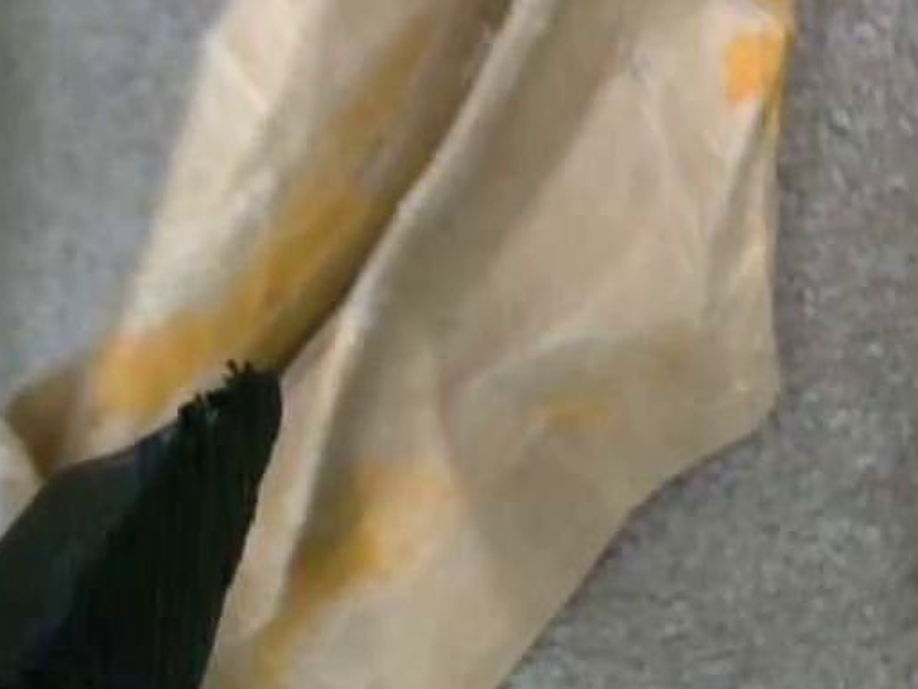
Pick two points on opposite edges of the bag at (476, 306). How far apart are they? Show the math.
Real span ≈ 9.8 cm
Edges: (177, 137), (723, 447)
Span in pixels = √((723 − 177)² + (447 − 137)²) = 628 px
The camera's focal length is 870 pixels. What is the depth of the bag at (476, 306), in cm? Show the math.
Depth = focal length × real span / span in pixels = 870 × 9.8 / 628 = 13.6 cm
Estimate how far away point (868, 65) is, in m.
0.155
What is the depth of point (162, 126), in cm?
21.8
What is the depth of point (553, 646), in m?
0.169
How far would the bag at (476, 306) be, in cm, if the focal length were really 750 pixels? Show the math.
Depth = focal length × real span / span in pixels = 750 × 9.8 / 628 = 11.7 cm
